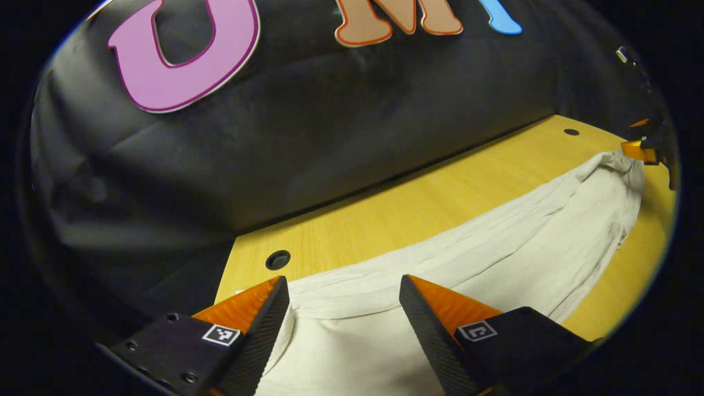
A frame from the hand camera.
Which is at less depth: the trousers at <491, 257> or the surface at <375, 142>? -> The trousers at <491, 257>
Which is the far one, the surface at <503, 284> or the surface at <368, 119>? -> The surface at <368, 119>
What is the depth value of the surface at <437, 85>? (in centimeters) -> 36.8 cm
Report the point-to-point distance between the trousers at <491, 257> and the surface at <297, 219>. (in centimeters) -> 38.8 cm
